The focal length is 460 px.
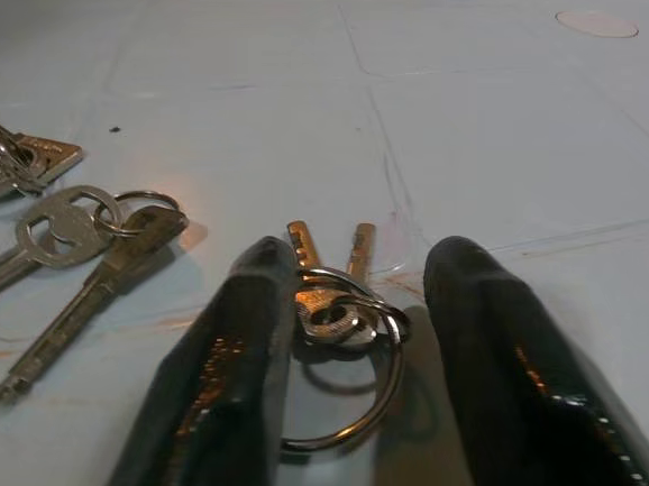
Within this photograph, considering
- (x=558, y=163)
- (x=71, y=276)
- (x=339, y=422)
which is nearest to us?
(x=339, y=422)

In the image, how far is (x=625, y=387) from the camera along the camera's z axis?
9.6 centimetres

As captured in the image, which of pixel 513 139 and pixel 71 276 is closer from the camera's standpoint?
pixel 71 276

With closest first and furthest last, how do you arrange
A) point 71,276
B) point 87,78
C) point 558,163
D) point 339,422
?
point 339,422, point 71,276, point 558,163, point 87,78

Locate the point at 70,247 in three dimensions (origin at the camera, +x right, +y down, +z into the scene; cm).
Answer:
(-6.7, 0.1, 12.0)

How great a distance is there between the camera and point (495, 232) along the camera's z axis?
0.131 m

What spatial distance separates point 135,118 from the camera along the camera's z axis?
0.168m

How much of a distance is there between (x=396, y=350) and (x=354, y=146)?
83 mm

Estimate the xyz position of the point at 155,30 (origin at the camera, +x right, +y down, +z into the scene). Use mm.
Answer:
(-86, -108, 228)

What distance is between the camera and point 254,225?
0.424 ft

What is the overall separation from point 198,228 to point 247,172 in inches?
1.15

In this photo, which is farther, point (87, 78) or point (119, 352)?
point (87, 78)

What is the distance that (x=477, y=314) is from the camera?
79 millimetres

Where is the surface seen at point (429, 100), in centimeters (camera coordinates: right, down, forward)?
(4.3, -5.9, 18.6)

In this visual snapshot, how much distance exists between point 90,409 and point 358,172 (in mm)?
99

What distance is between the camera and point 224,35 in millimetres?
226

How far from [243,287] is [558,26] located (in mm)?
265

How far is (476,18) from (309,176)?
0.186 m

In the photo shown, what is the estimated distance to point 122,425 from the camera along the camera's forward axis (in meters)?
0.087

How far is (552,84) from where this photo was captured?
0.660 feet

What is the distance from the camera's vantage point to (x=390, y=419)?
9.3 centimetres

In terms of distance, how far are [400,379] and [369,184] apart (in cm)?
6.8
